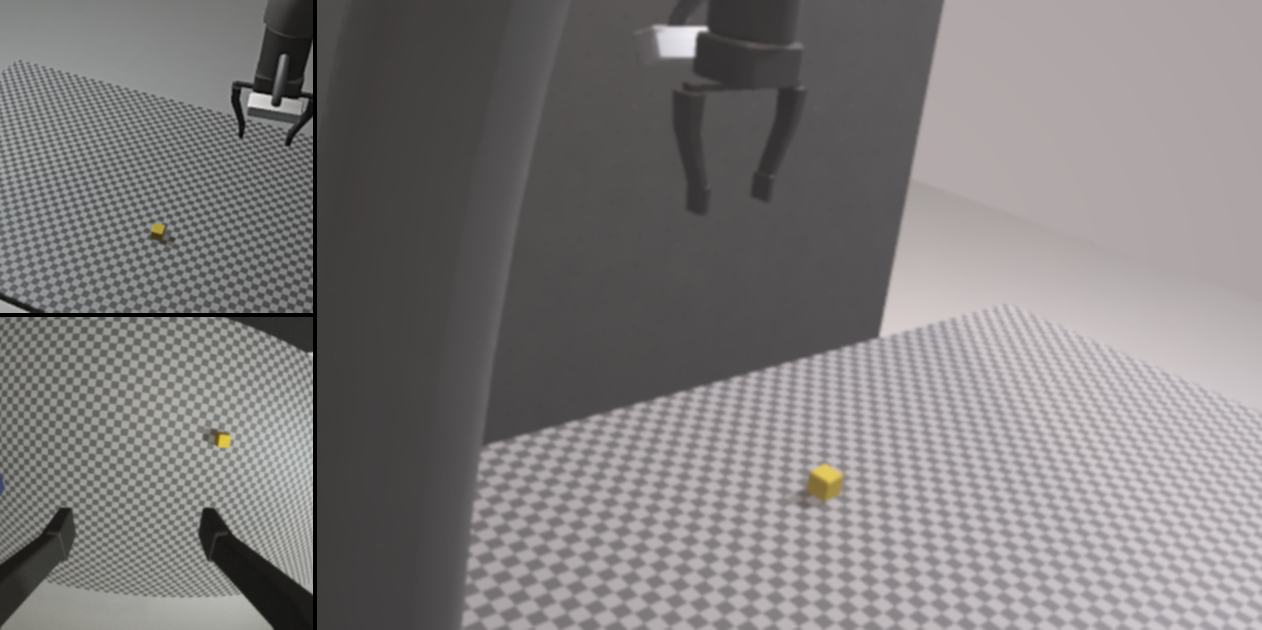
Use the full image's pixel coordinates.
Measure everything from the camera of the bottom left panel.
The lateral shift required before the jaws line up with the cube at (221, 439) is 0.161 meters right.
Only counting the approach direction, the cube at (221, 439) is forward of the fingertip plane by 0.296 meters.
